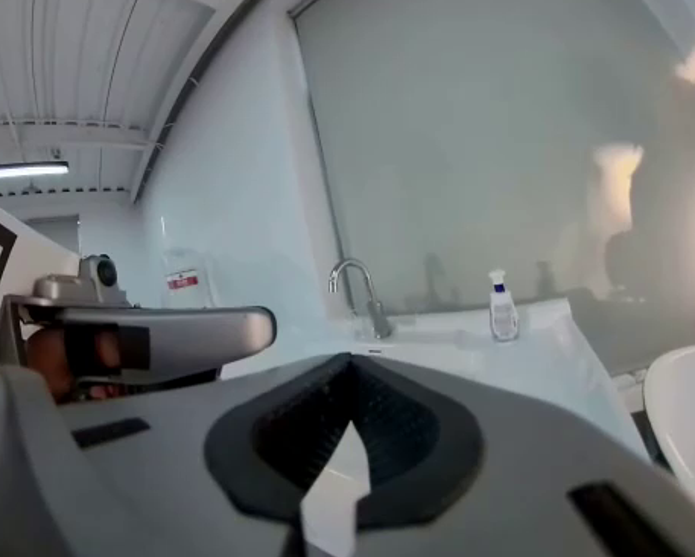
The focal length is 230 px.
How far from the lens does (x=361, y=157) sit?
2.622 feet

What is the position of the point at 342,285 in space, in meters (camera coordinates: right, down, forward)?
(-0.019, 0.029, 0.944)

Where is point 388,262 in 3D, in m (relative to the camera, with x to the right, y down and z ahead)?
(0.151, -0.057, 0.835)

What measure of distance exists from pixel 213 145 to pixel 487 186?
1.50 meters

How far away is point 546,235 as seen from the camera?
520 millimetres

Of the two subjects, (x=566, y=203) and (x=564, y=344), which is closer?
(x=564, y=344)

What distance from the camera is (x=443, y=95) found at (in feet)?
1.88

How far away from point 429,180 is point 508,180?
0.822ft

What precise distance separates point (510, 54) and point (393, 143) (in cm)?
51.1

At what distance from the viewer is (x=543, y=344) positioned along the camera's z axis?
391mm

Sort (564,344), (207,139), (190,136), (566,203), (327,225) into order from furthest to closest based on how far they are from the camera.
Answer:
(190,136) → (207,139) → (327,225) → (566,203) → (564,344)

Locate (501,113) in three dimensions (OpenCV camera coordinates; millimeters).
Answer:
(463, -489, 496)

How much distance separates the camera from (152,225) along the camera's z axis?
244.9 cm

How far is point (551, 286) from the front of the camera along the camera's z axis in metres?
0.54

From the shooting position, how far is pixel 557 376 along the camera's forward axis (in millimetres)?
298

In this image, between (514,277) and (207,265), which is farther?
(207,265)

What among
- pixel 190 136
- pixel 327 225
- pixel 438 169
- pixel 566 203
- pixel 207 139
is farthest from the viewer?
pixel 190 136

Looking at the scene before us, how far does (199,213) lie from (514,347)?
180.2 centimetres

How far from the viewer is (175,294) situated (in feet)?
4.39

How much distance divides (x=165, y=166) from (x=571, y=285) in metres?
3.10

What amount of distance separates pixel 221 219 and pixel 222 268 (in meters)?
0.29

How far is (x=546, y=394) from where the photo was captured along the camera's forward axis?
27.9cm

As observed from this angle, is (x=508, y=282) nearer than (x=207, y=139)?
Yes
